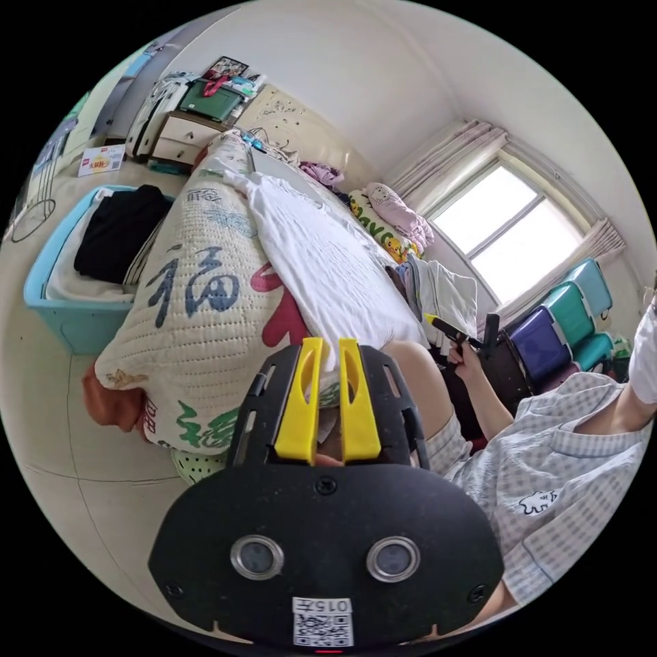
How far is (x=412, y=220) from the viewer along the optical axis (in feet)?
4.432

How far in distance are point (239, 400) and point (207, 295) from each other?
107 millimetres

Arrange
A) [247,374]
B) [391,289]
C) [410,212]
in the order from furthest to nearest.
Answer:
[410,212] → [391,289] → [247,374]

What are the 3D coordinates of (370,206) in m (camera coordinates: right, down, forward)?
(0.389, -1.276, 1.652)

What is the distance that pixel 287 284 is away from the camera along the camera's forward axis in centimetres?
22.3

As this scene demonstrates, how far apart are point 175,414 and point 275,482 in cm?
19.2

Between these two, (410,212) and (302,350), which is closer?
(302,350)

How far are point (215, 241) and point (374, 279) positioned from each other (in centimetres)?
41.8

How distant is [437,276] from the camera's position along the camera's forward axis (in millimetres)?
669

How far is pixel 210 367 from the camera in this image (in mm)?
149

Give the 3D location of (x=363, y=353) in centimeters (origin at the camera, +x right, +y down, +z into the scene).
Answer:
(1.7, 1.1, 10.5)

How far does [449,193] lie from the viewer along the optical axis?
173.6 cm

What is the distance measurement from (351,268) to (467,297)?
55.6 cm

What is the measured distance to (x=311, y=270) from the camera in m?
0.282

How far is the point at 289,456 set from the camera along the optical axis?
0.193ft

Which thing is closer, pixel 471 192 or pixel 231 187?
pixel 231 187

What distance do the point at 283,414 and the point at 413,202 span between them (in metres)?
2.604

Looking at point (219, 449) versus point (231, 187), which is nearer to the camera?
point (219, 449)

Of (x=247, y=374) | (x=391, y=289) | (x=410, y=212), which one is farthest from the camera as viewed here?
(x=410, y=212)

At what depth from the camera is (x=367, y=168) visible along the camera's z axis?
194.4 centimetres

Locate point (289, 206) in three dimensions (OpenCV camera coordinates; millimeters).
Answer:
(-110, -337, 435)

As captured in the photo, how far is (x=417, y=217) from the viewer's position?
1.351 meters

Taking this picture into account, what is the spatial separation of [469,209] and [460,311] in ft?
6.902
